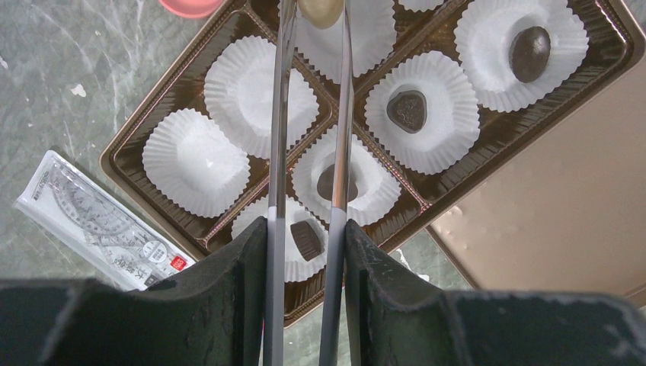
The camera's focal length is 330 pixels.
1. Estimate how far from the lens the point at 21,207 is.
roughly 33 centimeters
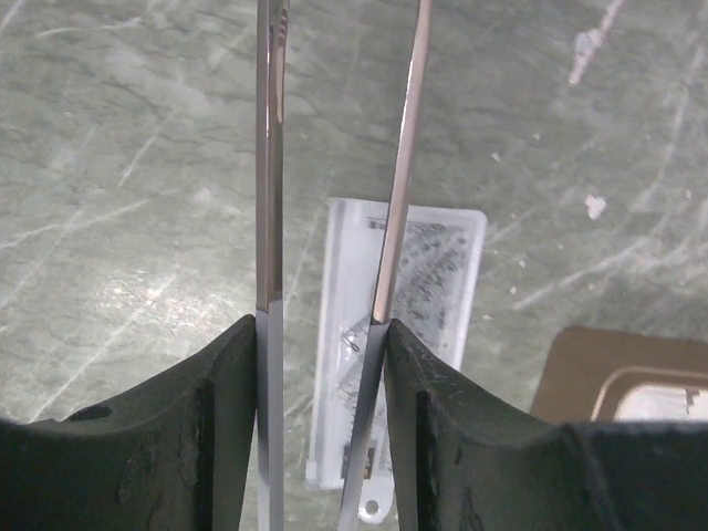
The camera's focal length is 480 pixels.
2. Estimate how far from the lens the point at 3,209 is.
roughly 23 centimeters
